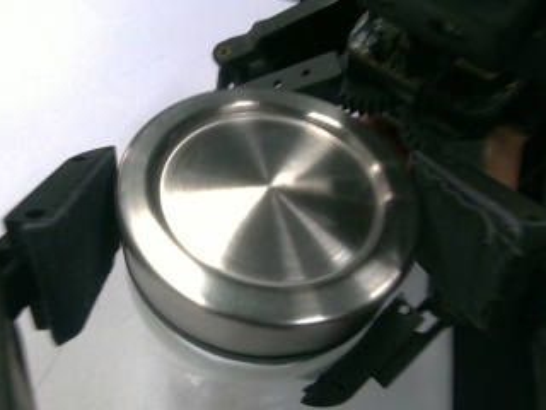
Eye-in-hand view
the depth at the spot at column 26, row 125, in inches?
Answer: approx. 10.6 in
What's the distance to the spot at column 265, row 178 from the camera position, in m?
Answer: approx. 0.087 m
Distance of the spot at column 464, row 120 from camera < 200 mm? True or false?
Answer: true
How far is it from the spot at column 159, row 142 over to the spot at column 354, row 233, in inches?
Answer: approx. 2.0 in
